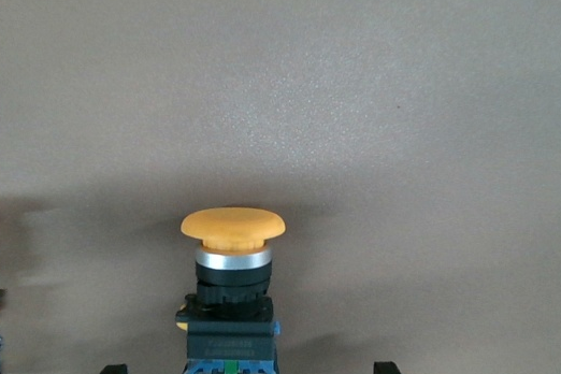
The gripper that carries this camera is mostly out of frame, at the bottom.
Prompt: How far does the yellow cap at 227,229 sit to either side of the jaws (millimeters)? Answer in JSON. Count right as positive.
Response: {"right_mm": -9}

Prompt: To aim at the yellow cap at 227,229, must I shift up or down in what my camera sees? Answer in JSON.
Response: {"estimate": "up"}

